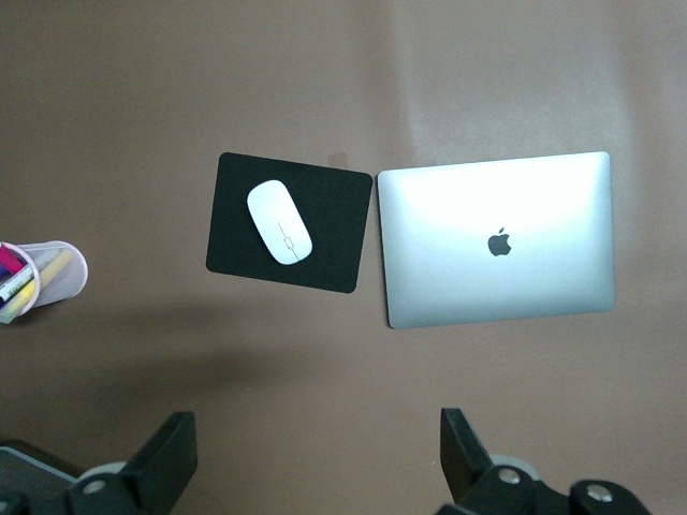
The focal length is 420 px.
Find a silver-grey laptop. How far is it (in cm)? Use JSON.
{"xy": [497, 240], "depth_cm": 54.8}
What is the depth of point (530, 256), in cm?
54.9
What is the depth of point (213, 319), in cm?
57.0
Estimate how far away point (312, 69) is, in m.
0.538
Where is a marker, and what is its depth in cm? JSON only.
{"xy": [17, 303], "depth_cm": 46.1}
